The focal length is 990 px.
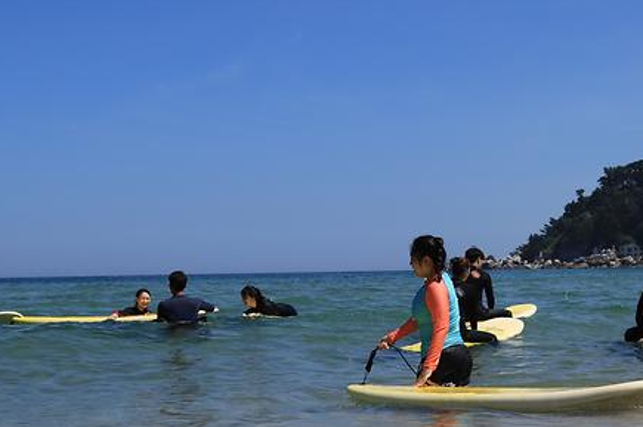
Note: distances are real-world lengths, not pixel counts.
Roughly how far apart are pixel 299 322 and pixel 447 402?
1137 cm

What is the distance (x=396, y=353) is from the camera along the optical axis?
44.3ft

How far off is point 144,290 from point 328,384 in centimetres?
1007

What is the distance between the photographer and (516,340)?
15.5 m

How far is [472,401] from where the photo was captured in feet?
26.3

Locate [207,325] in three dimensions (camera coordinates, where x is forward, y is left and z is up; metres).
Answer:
(17.96, 2.00, -2.03)

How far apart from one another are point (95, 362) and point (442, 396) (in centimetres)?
594

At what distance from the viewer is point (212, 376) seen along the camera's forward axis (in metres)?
10.9

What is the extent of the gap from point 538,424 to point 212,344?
803cm

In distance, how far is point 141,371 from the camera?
11.6 meters

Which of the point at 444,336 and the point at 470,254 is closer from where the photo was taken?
the point at 444,336

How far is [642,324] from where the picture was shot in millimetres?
12765

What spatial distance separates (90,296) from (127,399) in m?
34.8

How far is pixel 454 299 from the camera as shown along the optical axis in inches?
326

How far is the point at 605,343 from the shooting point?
1437 cm

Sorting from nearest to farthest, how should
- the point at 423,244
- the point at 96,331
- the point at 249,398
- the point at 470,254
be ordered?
the point at 423,244, the point at 249,398, the point at 470,254, the point at 96,331

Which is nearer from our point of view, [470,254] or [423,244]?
[423,244]

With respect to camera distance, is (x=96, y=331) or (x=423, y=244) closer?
(x=423, y=244)

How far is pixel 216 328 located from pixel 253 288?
87.8 inches

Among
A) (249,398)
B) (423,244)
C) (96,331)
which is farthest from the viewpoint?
(96,331)

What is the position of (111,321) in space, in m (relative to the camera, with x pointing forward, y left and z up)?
(17.75, 3.63, -1.91)

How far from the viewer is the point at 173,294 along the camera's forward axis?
17.3 m

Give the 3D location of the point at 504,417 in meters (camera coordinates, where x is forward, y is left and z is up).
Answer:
(7.68, -1.45, -1.62)
